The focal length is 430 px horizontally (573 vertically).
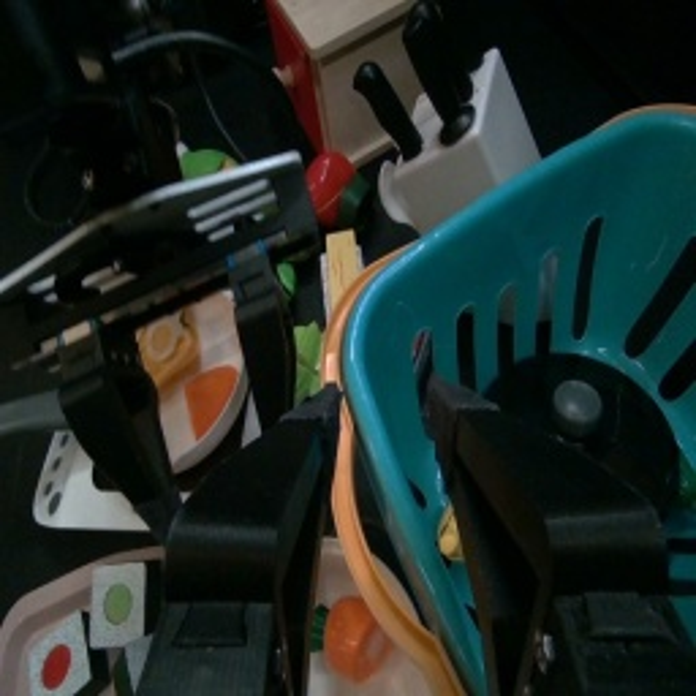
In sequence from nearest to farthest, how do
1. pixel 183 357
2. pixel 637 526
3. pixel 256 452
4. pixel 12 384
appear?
pixel 637 526, pixel 256 452, pixel 183 357, pixel 12 384

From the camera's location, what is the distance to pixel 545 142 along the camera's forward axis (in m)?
0.43

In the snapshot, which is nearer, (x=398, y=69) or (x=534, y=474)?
(x=534, y=474)

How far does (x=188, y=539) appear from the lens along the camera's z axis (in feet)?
0.24

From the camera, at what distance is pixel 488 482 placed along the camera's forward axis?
0.312ft

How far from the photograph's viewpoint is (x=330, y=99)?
404mm

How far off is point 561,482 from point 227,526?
2.42 inches

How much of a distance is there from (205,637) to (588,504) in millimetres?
66

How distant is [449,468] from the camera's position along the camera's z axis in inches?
4.90

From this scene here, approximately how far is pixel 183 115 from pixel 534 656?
0.58m

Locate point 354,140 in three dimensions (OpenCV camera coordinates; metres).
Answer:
(0.005, -0.159, 0.439)

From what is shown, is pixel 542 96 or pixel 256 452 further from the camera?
pixel 542 96

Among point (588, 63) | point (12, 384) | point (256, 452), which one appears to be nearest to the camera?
point (256, 452)

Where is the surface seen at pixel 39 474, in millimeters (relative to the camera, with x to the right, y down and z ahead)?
(-248, 77, 336)

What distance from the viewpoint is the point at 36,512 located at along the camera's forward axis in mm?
308

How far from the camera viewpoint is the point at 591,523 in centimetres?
7.1

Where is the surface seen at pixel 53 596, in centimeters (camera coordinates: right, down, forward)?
(-19.2, 12.2, 27.3)

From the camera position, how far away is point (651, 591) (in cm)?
7.0

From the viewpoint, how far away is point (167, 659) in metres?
0.07

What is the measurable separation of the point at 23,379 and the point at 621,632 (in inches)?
18.45

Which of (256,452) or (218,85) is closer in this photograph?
(256,452)

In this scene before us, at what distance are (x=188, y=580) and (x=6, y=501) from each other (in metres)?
0.36
